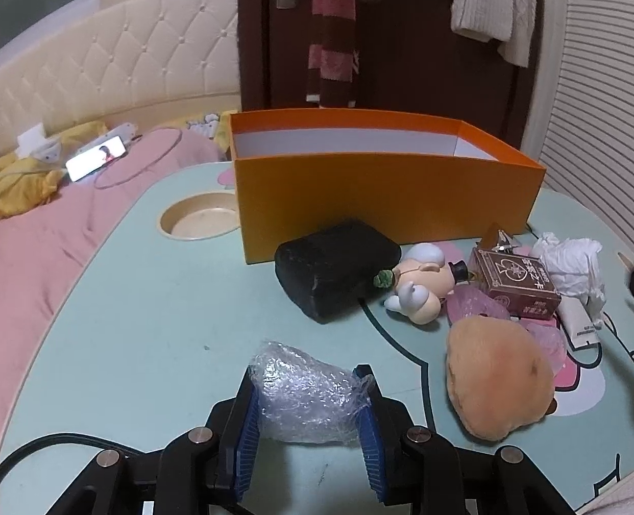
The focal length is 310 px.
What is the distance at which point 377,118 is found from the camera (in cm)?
27.1

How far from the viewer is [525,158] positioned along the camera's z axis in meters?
0.21

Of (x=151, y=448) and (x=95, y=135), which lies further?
(x=95, y=135)

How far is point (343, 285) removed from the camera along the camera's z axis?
0.14 metres

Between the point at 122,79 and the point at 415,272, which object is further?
the point at 122,79

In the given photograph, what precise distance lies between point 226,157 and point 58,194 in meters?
0.40

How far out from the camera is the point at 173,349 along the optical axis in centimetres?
13.2

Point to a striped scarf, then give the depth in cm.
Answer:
(332, 24), 53.0 cm

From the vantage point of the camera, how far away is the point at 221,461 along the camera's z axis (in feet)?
0.20

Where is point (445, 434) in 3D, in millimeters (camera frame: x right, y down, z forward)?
(52, 69, 103)

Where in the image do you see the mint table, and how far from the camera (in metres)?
(145, 315), 0.148 metres

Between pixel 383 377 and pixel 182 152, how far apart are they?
0.58 metres

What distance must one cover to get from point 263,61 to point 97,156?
1.501 feet

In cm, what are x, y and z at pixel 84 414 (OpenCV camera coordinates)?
(-10.4, 6.6, 9.8)

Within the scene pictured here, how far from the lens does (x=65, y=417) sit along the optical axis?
3.72 inches

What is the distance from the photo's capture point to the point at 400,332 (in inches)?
5.78

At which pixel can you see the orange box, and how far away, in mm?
[386, 192], 175 mm

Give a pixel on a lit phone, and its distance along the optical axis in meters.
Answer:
(97, 158), 0.598 meters

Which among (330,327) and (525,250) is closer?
(330,327)

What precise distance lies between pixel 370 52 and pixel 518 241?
64.1cm

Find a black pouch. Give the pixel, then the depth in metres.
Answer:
(335,266), 0.141 metres

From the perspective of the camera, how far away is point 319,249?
151mm
